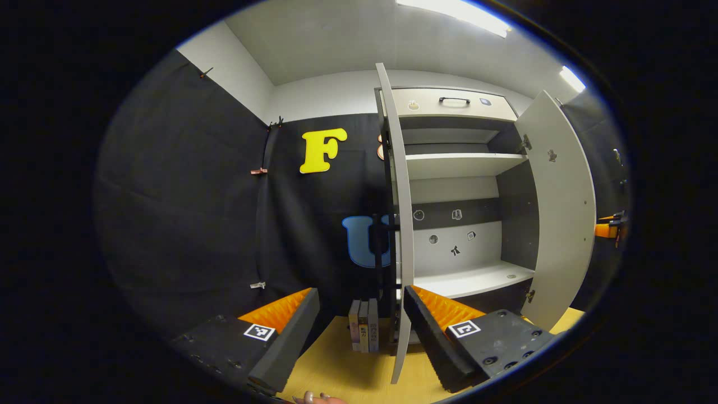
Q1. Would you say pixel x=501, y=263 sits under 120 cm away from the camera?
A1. yes

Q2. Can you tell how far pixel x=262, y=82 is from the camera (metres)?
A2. 1.273 m

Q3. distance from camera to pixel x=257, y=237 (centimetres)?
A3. 73.5 cm

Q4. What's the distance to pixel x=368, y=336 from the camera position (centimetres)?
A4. 50.8 cm

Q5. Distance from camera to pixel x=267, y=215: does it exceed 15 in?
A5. yes

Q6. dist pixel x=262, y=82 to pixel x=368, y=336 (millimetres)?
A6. 2413 mm

